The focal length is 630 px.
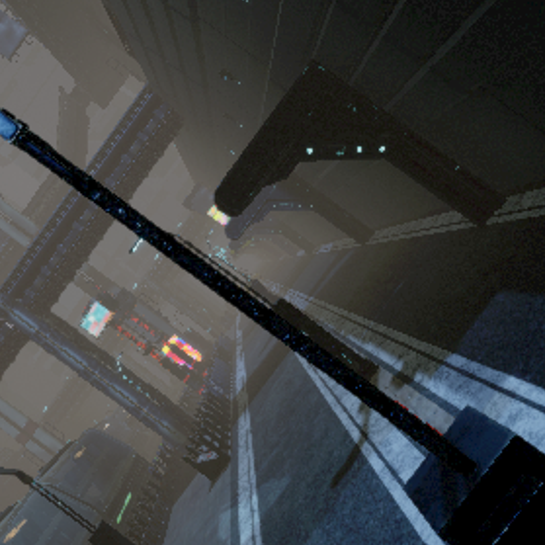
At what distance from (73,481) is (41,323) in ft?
26.0

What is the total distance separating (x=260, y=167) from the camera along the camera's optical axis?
43.1 ft

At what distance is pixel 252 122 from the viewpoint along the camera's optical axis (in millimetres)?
23025

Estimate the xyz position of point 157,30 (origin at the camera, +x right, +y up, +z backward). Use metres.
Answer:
(-3.62, 7.43, -19.06)

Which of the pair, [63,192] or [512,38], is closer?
[512,38]

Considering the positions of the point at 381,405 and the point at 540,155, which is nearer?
the point at 381,405

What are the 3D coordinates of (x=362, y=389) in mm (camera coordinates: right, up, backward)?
(319, -436, -2356)

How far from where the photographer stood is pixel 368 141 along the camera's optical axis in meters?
13.4

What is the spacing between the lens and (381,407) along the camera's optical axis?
2.36 meters

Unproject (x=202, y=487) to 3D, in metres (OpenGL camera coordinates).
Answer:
(-2.53, -7.54, -21.60)

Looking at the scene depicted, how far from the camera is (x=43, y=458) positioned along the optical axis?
5226 cm

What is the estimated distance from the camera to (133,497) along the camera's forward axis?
1036 inches

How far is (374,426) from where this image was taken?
37.1ft

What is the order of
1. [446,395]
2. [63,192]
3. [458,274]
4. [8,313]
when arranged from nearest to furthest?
[446,395]
[458,274]
[8,313]
[63,192]

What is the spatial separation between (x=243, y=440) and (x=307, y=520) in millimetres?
9980

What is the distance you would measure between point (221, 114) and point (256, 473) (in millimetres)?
14852

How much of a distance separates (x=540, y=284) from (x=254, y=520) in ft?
26.1

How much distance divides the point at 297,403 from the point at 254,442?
2.47 meters

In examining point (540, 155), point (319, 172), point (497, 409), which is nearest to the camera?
point (497, 409)

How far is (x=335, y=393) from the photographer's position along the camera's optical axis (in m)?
14.9

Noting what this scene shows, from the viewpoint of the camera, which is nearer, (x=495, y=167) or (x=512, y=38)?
(x=512, y=38)

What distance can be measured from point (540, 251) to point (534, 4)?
13.1ft

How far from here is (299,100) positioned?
13.2 meters
